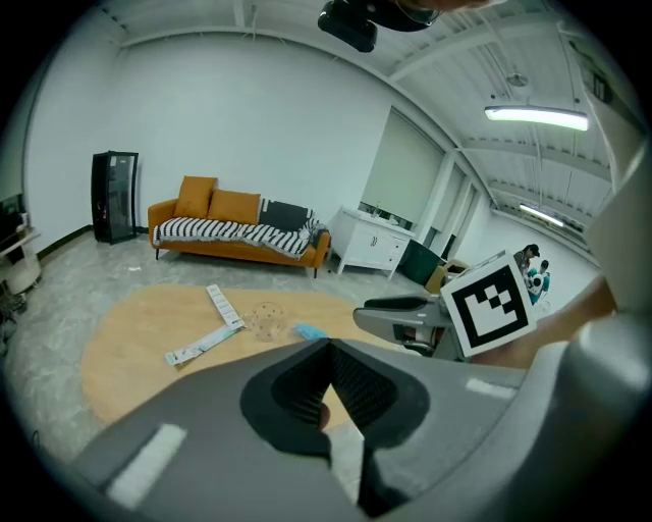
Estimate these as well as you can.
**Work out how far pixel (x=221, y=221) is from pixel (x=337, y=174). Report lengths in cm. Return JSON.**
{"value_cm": 147}

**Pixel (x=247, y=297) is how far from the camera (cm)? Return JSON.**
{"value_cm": 53}

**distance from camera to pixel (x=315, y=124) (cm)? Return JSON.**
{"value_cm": 145}

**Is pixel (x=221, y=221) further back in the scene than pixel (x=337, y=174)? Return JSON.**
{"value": false}

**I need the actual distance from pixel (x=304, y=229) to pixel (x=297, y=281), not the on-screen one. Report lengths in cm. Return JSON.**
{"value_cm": 55}

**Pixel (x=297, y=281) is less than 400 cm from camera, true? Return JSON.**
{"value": true}

